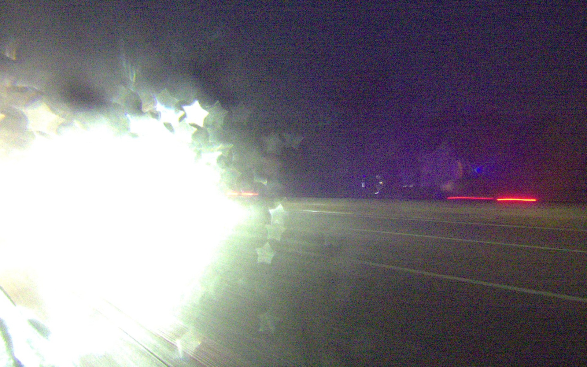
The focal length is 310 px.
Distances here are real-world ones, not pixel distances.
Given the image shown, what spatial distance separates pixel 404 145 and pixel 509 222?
67828mm

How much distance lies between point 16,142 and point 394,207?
13448 mm

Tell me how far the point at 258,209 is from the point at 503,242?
14.1 metres

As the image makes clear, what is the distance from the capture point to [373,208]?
14.9 metres

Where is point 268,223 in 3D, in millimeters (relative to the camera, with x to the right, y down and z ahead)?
(-798, 1597, 12164)

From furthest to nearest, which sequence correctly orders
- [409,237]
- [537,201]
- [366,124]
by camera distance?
[366,124]
[537,201]
[409,237]

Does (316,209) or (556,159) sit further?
(556,159)

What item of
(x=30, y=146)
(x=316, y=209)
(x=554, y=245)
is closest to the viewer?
(x=30, y=146)

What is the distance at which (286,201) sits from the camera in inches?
739

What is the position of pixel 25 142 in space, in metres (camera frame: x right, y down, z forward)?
(-2.96, -0.43, 3.43)

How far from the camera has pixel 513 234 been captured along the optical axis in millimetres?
8625

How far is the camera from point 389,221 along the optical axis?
1207 cm

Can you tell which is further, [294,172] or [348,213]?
[294,172]

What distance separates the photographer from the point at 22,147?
133 inches

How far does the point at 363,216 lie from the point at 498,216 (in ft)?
17.3

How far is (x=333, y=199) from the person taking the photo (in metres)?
16.5

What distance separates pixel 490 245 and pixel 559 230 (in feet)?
12.6

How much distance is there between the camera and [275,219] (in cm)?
1375

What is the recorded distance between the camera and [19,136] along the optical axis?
3.21m

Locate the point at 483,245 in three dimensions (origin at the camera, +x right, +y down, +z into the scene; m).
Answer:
(4.67, 1.48, 7.32)

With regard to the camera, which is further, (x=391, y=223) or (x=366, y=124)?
(x=366, y=124)

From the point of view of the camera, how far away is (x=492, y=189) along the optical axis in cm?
1978

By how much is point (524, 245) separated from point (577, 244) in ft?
3.61
